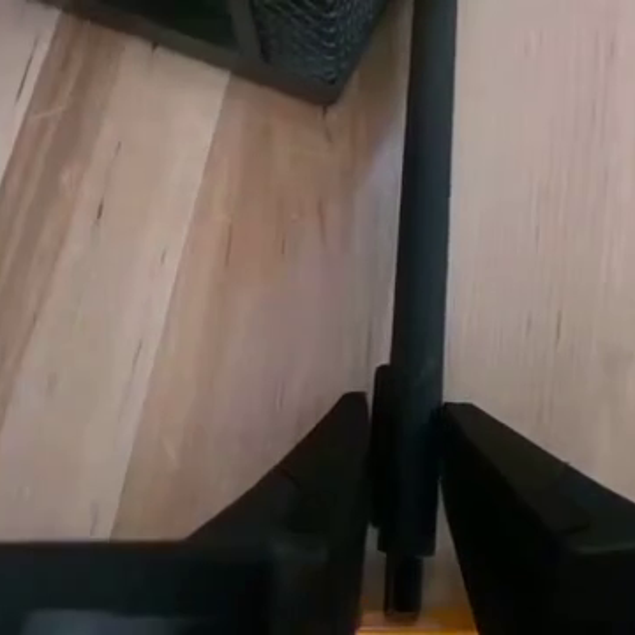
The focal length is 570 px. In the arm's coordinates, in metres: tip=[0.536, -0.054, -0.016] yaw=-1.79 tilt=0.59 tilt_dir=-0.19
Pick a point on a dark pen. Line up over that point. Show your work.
Dark pen: pixel (418, 230)
Where the gripper would land: (410, 416)
Error right in the picture ≈ -0.001 m
Error up in the picture ≈ 0.025 m
Picture right, in the arm's axes = (cos(yaw), sin(yaw)) = (cos(-1.79), sin(-1.79)) = (-0.217, -0.976)
Picture up, in the arm's axes = (-sin(yaw), cos(yaw)) = (0.976, -0.217)
Move = error right × picture right + error up × picture up = -0.001 × (-0.217, -0.976) + 0.025 × (0.976, -0.217) = (0.025, -0.004) m
New position = tip + move = (0.536, -0.054) + (0.025, -0.004) = (0.561, -0.058) m
Length of the move = √(0.025² + (-0.004)²) = 0.025 m
Already lined up (within 0.02 m)? 0.025 ≥ 0.02, so no
